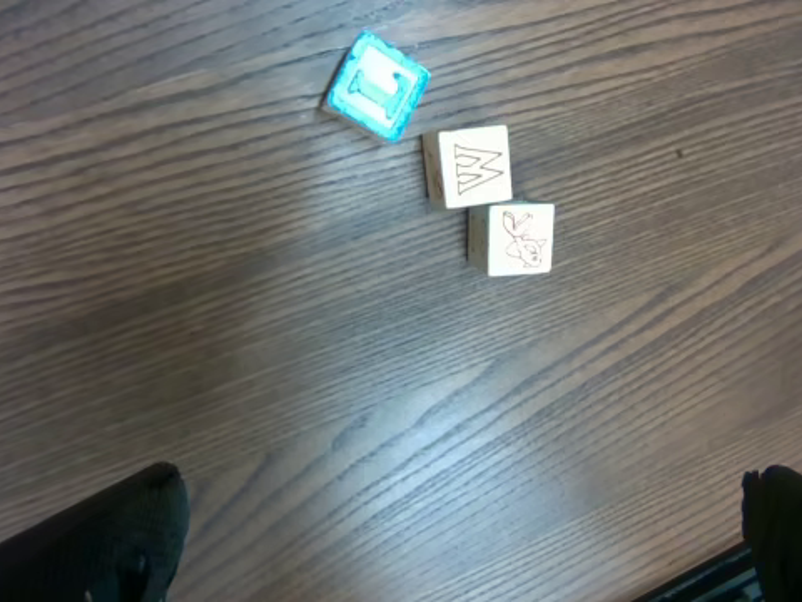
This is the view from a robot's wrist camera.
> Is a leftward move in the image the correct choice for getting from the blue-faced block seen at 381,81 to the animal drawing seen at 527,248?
No.
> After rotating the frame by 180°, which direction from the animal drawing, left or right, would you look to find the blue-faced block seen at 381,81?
Right.
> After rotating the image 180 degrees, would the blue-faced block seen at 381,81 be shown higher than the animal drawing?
No.
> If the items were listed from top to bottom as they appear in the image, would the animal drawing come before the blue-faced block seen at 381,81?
No.
